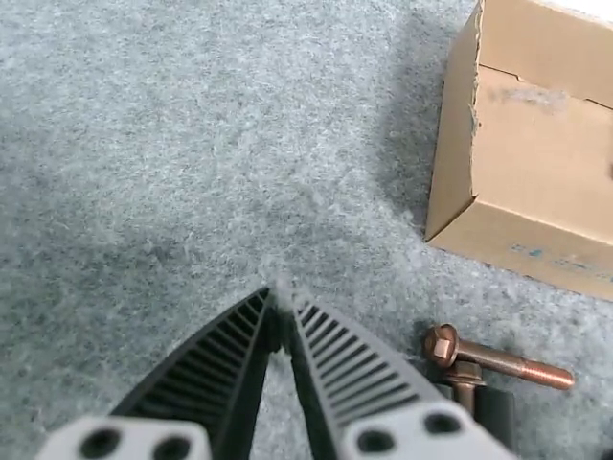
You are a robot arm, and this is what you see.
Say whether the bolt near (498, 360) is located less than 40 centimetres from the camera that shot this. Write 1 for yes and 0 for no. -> 1
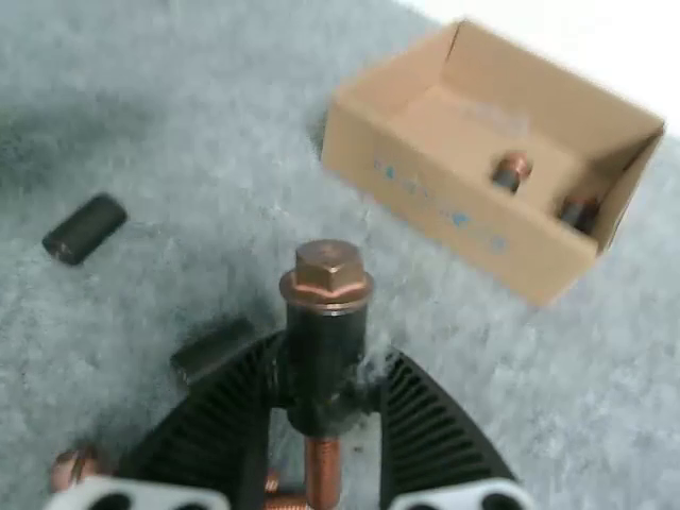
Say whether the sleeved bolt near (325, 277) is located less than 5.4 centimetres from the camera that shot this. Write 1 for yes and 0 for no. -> 0
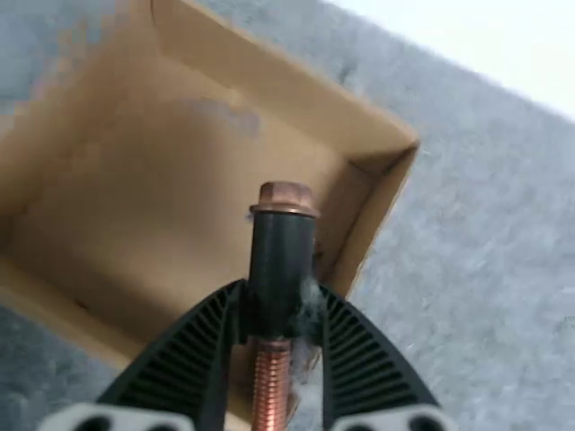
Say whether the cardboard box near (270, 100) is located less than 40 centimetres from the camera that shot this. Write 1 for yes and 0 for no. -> 1
